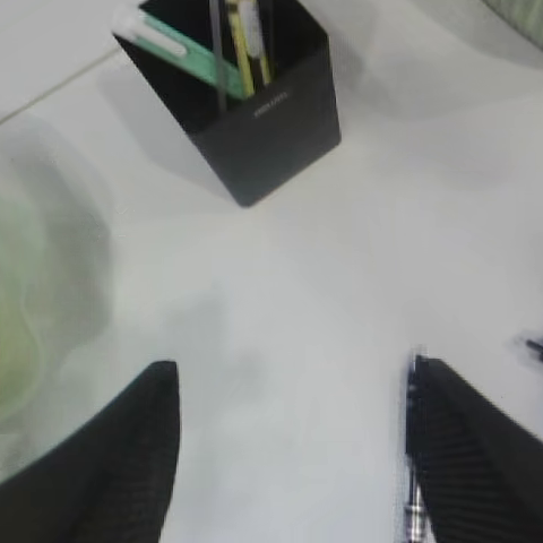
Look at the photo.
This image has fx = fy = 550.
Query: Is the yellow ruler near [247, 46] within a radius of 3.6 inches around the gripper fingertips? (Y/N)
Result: N
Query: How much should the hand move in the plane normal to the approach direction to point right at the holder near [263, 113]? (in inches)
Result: Go 0.5 inches left and 1.6 inches up.
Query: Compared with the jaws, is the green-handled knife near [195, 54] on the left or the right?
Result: My answer: left.
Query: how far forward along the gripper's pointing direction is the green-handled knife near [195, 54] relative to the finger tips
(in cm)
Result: About 19.1 centimetres, forward only.
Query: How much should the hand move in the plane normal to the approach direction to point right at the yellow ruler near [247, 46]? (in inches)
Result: Go 0.9 inches left and 2.7 inches up.
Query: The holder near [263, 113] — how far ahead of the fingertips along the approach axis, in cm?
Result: 15.6 centimetres ahead.
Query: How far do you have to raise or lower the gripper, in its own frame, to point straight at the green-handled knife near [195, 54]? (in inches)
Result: You'd move 2.6 inches up.
